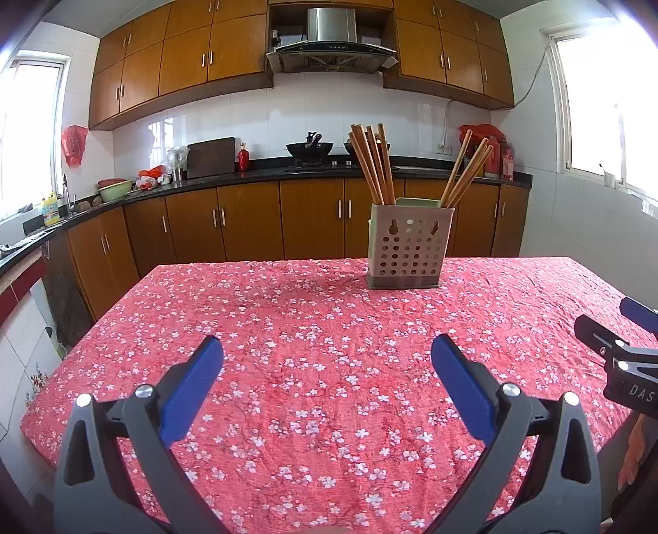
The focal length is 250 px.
**Depth of the surface at 493,291 from the viewer?**
41.0 cm

**In terms of distance to the camera, which is greater: the surface at 425,202 or the surface at 470,429?**
The surface at 425,202

**What distance separates the surface at 425,327 from the camera?**
32.5 cm

**Depth estimate for the surface at 460,215, please.**
159.2 cm

